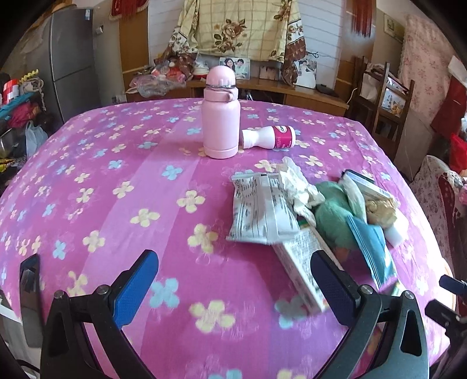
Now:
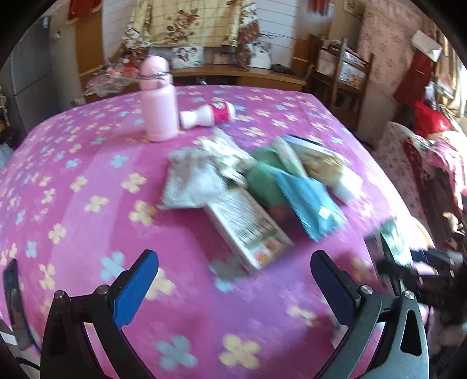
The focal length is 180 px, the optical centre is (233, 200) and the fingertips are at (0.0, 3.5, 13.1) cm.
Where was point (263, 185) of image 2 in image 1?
[334, 226]
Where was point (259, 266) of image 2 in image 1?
[324, 308]
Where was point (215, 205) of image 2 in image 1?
[288, 243]
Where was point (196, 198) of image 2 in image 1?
[270, 234]
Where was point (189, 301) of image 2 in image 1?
[248, 336]
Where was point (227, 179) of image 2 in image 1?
[298, 215]
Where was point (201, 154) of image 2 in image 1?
[270, 184]
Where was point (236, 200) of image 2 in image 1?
[307, 239]
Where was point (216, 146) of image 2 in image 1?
[291, 179]
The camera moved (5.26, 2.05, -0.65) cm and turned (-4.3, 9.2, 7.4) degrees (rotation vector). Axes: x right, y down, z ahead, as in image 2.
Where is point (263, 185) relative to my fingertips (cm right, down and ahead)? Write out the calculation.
Same point in image 1: (334, 226)
Lens distortion: too large to triangulate
Depth: about 20.2 cm
Right of the camera = (x - centre x) * depth / focal length = (263 - 233) * 20.2 / 180 = 3.4 cm
Down from the camera = (y - centre y) * depth / focal length = (185 - 200) * 20.2 / 180 = -1.7 cm
Offset = (right, down, depth) - fingertips = (3.4, -1.7, 20.2) - (0.0, 3.5, 13.1) = (3.4, -5.2, 7.1) cm
Would the fingertips close on that exact spot? no
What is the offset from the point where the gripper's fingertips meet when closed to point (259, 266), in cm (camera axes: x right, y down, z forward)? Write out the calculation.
Same point in image 1: (324, 308)
Lens distortion: too large to triangulate
Depth: about 15.7 cm
Right of the camera: about 2.4 cm
Down from the camera: about 6.1 cm
Offset = (right, down, depth) - fingertips = (2.4, 6.1, 15.7) - (0.0, 3.5, 13.1) = (2.4, 2.6, 2.6) cm
Would the fingertips close on that exact spot? no
